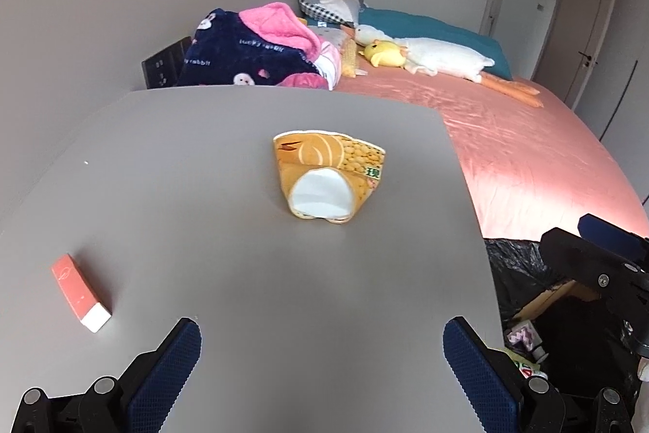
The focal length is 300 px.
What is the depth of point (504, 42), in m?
2.78
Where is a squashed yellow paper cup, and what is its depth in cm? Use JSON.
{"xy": [330, 177], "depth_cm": 18.9}
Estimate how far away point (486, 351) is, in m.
0.08
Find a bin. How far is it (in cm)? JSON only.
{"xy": [526, 266], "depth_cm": 35.1}
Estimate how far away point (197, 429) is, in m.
0.13
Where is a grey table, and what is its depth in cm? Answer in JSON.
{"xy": [224, 275], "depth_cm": 18.8}
